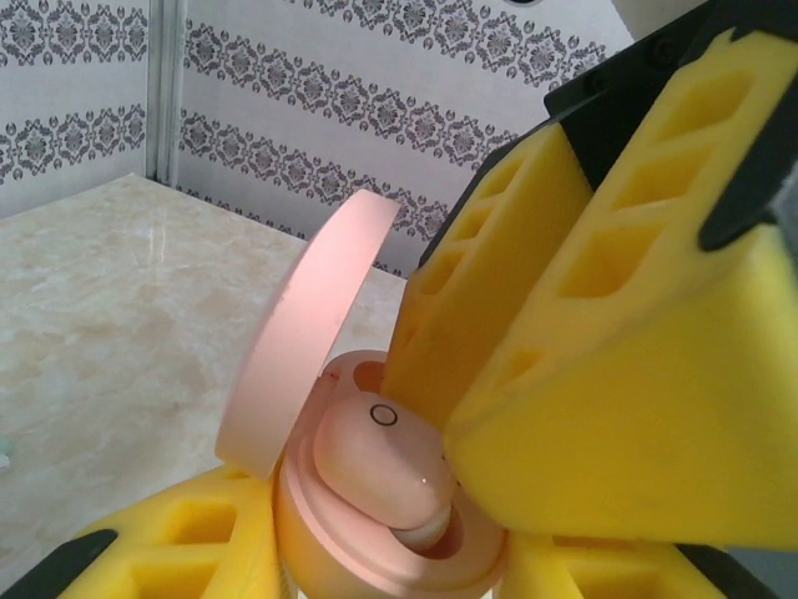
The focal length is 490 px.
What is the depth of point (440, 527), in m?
0.07
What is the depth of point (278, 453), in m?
0.07
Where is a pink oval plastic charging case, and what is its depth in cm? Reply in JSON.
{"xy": [339, 554], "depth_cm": 6.6}
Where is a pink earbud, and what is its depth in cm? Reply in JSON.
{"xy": [378, 454], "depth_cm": 7.2}
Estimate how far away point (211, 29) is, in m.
0.73
